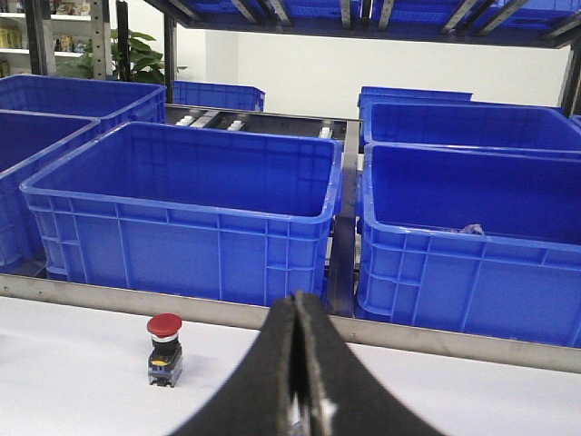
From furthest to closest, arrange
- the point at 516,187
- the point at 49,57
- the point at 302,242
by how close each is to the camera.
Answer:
1. the point at 49,57
2. the point at 516,187
3. the point at 302,242

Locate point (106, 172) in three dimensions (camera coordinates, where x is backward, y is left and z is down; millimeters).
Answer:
(-795, 320, -63)

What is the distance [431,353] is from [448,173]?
1.121 feet

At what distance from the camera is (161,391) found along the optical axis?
507 millimetres

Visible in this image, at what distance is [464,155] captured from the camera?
785mm

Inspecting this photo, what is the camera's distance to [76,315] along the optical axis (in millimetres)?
636

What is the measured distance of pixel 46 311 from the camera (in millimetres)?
644

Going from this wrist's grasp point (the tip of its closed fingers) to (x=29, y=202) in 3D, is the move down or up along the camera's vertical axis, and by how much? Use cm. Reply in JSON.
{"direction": "up", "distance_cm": 3.9}

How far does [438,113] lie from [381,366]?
0.68 meters

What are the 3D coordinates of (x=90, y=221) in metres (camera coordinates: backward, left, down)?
(-0.606, 0.266, 0.018)

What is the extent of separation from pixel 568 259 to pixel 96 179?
70.2cm

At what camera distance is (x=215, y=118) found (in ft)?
4.66

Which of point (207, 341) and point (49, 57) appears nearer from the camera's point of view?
point (207, 341)

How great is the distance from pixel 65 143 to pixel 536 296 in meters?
0.74

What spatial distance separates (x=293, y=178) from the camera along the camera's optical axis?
2.790ft

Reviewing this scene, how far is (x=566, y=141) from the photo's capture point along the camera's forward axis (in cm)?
89.8

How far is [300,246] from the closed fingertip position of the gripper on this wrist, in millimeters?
454

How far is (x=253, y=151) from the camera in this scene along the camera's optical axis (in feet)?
2.76

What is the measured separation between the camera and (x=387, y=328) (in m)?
0.59

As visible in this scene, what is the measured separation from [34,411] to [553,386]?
595 millimetres

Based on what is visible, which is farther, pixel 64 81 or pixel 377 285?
pixel 64 81

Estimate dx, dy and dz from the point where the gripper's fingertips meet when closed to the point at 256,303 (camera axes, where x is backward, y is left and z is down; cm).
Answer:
(-51.1, 4.7, 10.3)

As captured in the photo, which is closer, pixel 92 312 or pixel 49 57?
pixel 92 312

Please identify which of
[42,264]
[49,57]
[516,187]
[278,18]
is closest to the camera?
[42,264]

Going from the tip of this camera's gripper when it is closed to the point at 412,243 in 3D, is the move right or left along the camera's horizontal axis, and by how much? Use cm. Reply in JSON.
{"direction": "right", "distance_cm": 14.8}

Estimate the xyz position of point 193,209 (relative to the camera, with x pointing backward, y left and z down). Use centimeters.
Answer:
(-57.1, 12.0, 0.2)

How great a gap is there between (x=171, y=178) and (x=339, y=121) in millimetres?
740
